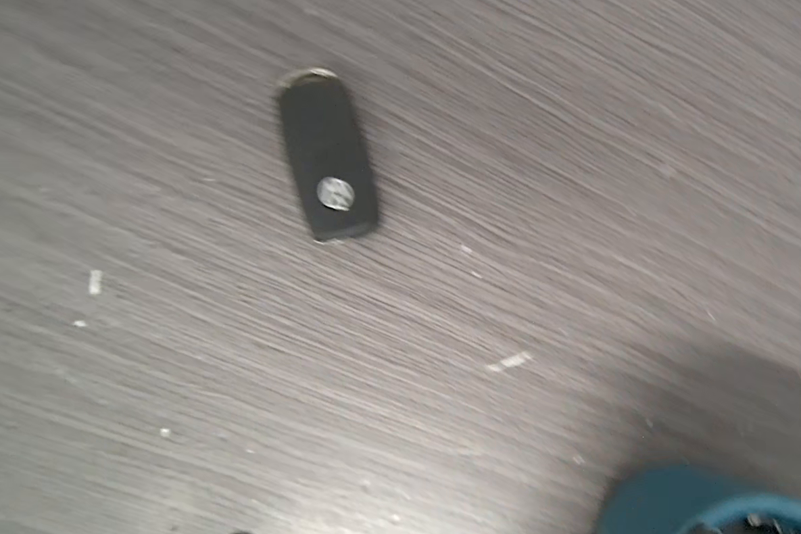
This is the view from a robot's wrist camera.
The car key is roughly 35 millimeters across.
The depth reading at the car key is 191 millimeters.
